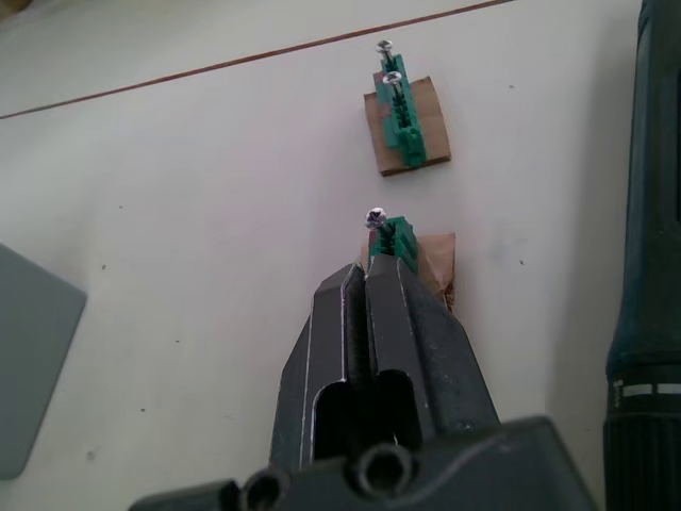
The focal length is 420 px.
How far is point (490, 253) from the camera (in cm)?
12.0
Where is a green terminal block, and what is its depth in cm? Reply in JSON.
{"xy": [402, 133], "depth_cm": 13.4}
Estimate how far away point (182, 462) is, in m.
0.106
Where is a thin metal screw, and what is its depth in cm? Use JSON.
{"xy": [377, 217], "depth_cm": 10.3}
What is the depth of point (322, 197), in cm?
14.1
